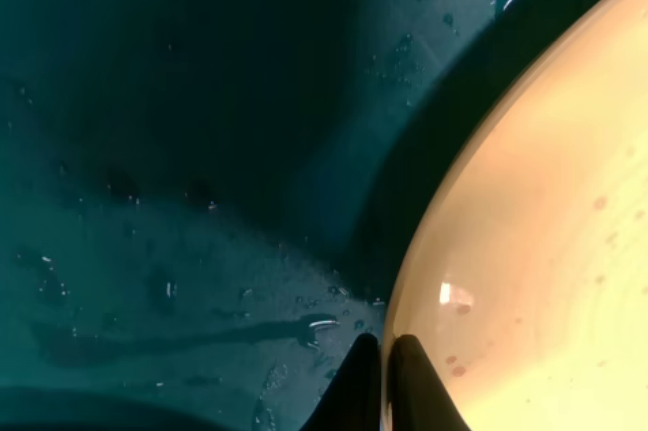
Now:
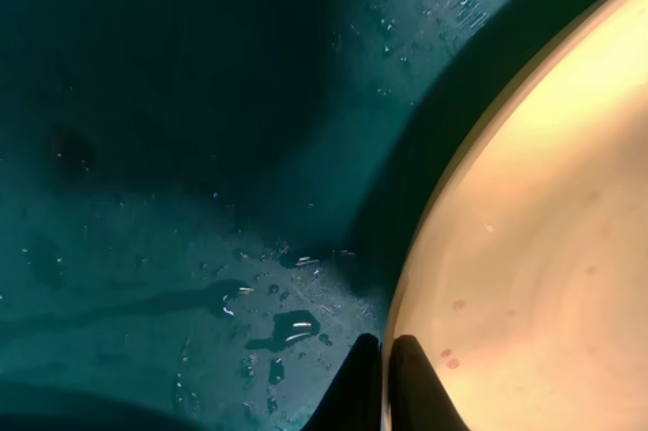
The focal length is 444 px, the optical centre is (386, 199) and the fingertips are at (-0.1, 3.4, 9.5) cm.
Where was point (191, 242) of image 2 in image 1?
[291, 278]
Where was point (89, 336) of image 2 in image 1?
[188, 359]
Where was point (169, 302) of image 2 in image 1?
[263, 331]
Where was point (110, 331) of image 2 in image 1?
[207, 355]
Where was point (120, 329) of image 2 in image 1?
[216, 354]
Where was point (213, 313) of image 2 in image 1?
[301, 343]
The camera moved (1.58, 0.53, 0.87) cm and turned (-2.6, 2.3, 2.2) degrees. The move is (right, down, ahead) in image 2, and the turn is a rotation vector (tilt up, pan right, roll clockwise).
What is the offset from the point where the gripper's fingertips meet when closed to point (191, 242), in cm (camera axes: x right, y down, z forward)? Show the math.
Match in image 1: (291, 278)
Lens distortion: small
Corrected for the turn = (291, 278) rotated by (2.6, -2.3, -2.2) degrees = (276, 262)
Shift in x = 276 - 191 = 85 px
Pixels from centre = 276 - 386 = -110 px
Depth = (focal length * move right - pixels from centre * move ahead) / shift = (444 * 1.58 - (-110) * 0.87) / 85 = (701.52 - (-95.7)) / 85 = 797.22 / 85 = 9.4 cm
Right of the camera = (x - centre x) * depth / focal length = (191 - 386) * 9.4 / 444 = -4.1 cm
Down from the camera = (y - centre y) * depth / focal length = (242 - 199) * 9.4 / 444 = 0.9 cm
Offset = (right, down, depth) - fingertips = (-4.1, 0.9, 9.4) - (-0.1, 3.4, 9.5) = (-4.0, -2.5, -0.1) cm
Between the fingers? no
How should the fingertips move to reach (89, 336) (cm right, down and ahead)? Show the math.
Match in image 1: (188, 359)
Lens distortion: small
Corrected for the turn = (188, 359) rotated by (2.6, -2.3, -2.2) degrees = (176, 347)
Shift in x = 176 - 89 = 87 px
Pixels from centre = 176 - 386 = -210 px
Depth = (focal length * move right - pixels from centre * move ahead) / shift = (444 * 1.58 - (-210) * 0.87) / 87 = (701.52 - (-182.7)) / 87 = 884.22 / 87 = 10.2 cm
Right of the camera = (x - centre x) * depth / focal length = (89 - 386) * 10.2 / 444 = -6.8 cm
Down from the camera = (y - centre y) * depth / focal length = (336 - 199) * 10.2 / 444 = 3.1 cm
Offset = (right, down, depth) - fingertips = (-6.8, 3.1, 10.2) - (-0.1, 3.4, 9.5) = (-6.7, -0.3, 0.7) cm
Between the fingers? no
